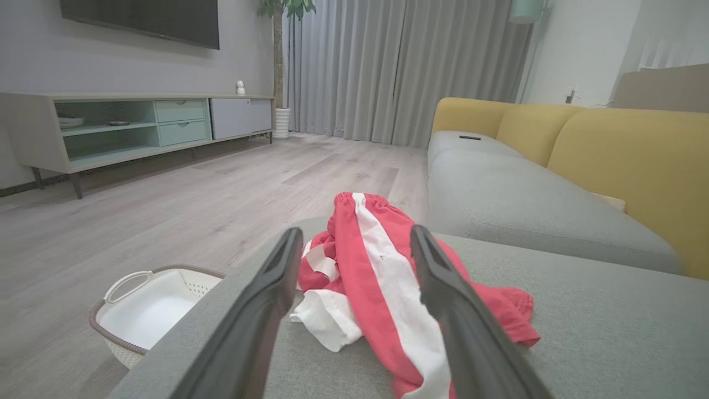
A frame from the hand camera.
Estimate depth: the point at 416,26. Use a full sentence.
The camera is separated from the point at 416,26 by 3.27 m.
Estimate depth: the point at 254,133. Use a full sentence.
The camera is separated from the point at 254,133 by 2.70 m.
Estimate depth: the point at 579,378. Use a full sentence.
The camera is separated from the point at 579,378 by 0.24 m.
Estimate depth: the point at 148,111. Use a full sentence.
The camera is separated from the point at 148,111 by 1.64 m.
